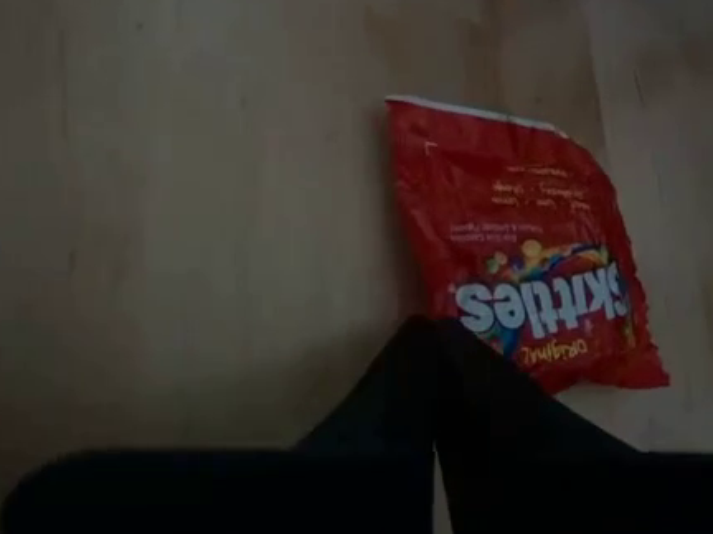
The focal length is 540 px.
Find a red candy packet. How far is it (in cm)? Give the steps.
Position in the image: (504, 188)
Edges: (482, 112), (561, 390)
Apparent size = √((561 - 482)² + (390 - 112)²) = 289 px
True size ≈ 6.9 cm
Distance = focal length × true size / apparent size = 540 × 6.9 / 289 = 12.9 cm
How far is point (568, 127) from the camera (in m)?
0.164
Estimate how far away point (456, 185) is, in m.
0.119
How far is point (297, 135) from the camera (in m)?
0.111
